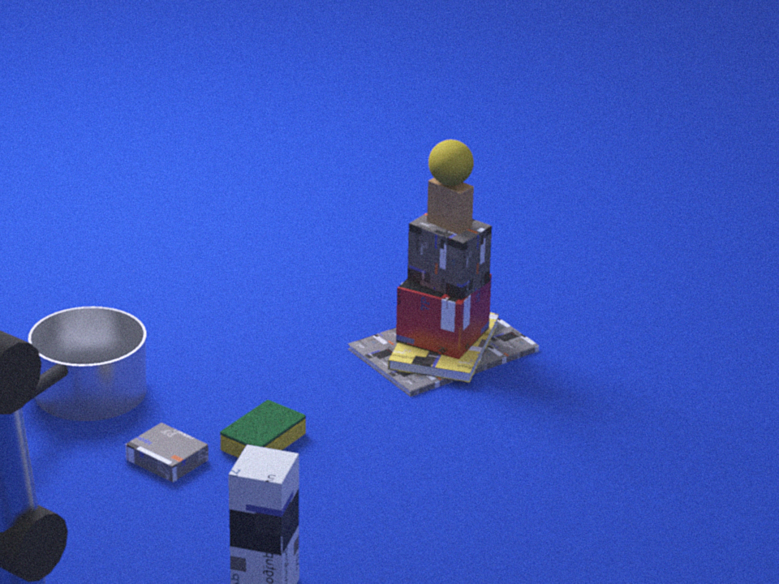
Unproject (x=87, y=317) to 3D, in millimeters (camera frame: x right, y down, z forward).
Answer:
(-450, 38, 3440)

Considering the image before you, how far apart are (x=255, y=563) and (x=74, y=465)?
16.66 inches

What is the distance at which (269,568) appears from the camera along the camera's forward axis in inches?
115.17

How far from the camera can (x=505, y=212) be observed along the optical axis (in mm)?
3935

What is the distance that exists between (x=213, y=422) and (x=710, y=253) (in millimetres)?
953

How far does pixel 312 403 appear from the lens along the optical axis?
338.9cm

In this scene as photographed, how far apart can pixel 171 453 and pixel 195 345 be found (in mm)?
343

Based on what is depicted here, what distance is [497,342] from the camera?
11.588 feet

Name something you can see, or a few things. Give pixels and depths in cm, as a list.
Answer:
- sponge (264, 429): 326.5 cm
- box (450, 206): 337.9 cm

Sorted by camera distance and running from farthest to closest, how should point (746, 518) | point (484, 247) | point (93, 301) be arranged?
point (93, 301) > point (484, 247) > point (746, 518)

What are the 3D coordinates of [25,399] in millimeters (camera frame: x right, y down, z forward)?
(-415, 123, 2634)

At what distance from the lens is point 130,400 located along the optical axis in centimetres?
335.5

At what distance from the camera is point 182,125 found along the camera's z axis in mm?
4215

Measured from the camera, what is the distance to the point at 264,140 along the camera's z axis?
4.164m

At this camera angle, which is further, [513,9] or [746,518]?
[513,9]

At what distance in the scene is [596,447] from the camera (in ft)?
10.825

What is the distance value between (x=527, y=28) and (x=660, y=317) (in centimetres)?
117.0

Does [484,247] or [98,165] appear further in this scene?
[98,165]
